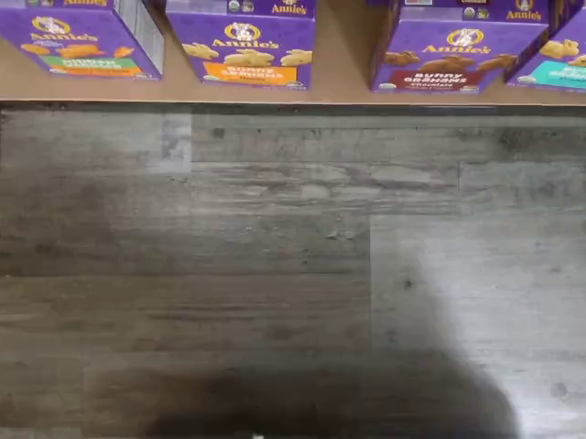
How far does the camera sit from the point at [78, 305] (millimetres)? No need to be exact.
748mm
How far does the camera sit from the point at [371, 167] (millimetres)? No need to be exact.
767mm
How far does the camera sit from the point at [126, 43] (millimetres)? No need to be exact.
581mm
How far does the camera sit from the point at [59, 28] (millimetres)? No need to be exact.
547mm
